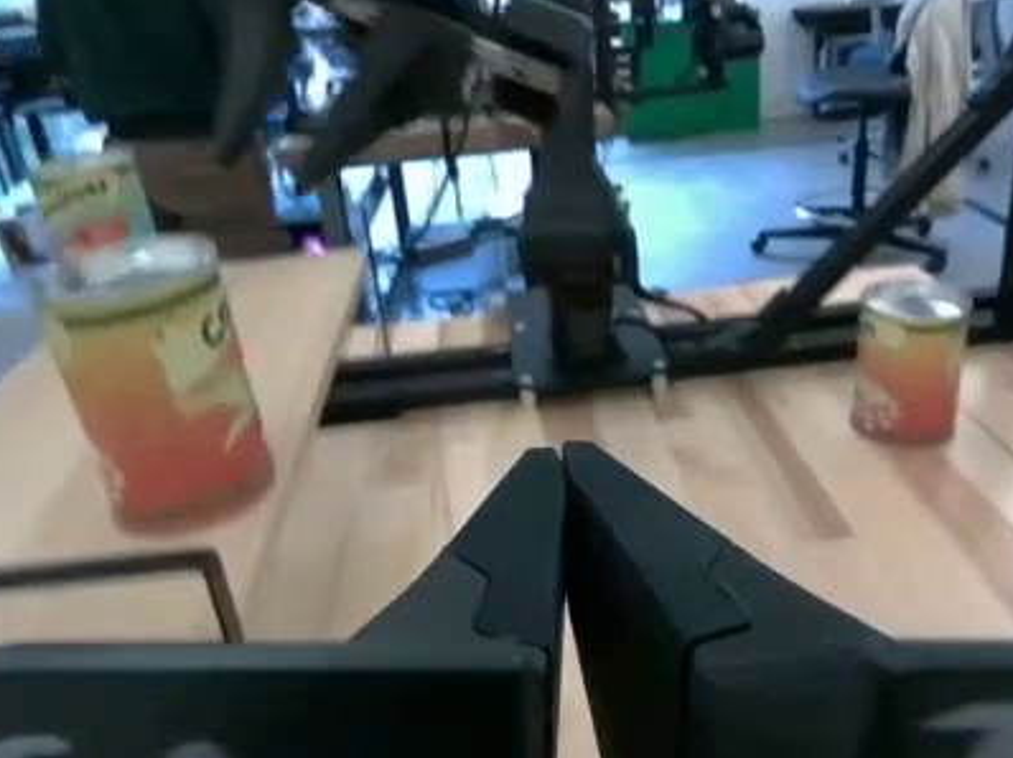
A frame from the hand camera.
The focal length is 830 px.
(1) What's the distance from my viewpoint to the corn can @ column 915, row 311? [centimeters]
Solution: 53.1
